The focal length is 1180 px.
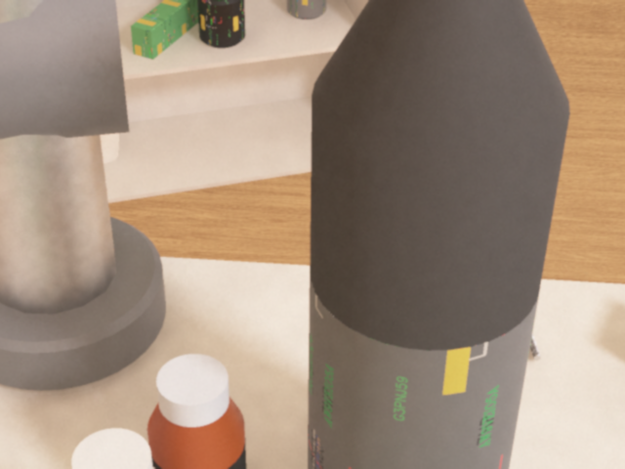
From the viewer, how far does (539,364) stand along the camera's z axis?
63.3cm

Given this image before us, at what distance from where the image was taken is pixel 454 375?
42.8 cm

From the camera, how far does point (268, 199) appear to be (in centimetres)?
188.9

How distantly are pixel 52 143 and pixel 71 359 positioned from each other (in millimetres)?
118

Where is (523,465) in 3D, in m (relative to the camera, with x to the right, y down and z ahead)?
(0.103, 0.113, 0.579)

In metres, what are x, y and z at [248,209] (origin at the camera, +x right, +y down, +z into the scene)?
(-0.102, -0.040, 1.868)

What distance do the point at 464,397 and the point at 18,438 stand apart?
0.26 m

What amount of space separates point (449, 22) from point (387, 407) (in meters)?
0.15

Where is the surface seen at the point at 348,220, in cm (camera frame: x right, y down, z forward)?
(1.2, -0.5, 39.9)

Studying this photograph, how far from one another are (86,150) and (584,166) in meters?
1.51

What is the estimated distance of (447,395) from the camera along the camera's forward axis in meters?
0.43

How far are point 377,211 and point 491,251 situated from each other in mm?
41

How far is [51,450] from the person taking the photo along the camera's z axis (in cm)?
58.2

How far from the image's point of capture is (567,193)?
1.91 meters

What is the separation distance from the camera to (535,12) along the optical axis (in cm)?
239.4

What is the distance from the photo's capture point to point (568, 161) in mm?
1980

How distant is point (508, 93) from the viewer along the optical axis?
14.59 inches

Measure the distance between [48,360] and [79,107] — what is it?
142 mm
